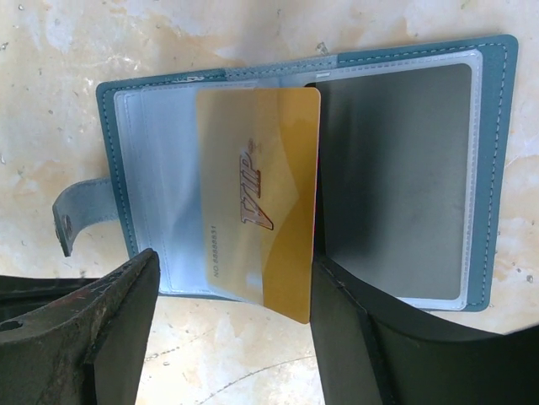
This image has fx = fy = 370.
What forward advance puts the fingertips level with the yellow card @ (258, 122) (mm)?
Answer: 27 mm
What side-to-side motion aligns the claw with the yellow card (mm)?
Answer: Right 10 mm
